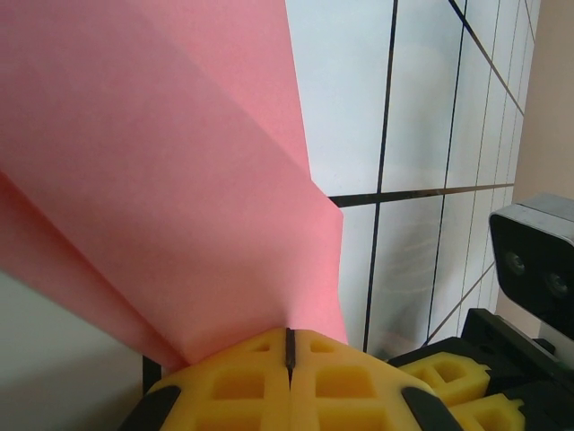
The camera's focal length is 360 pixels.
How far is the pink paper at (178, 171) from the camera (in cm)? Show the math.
Real size ≈ 4.1 cm
Opposite edges: (89, 262), (240, 110)
Size in pixels = √((240 - 89)² + (262 - 110)²) = 214 px
Depth = focal length × real size / size in pixels = 360 × 4.1 / 214 = 6.9 cm
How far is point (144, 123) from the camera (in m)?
0.060
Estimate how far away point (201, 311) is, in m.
0.074
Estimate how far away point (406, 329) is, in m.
0.197
